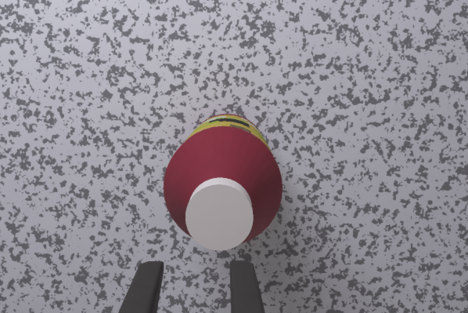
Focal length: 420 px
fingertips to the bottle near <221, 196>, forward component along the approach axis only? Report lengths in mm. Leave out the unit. 60
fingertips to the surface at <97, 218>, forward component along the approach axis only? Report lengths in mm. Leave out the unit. 213
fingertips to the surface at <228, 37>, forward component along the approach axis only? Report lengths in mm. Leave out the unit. 245
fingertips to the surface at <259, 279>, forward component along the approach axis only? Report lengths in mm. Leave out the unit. 195
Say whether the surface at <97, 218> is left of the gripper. Yes.
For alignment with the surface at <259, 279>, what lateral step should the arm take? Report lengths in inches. 1.6 to the right
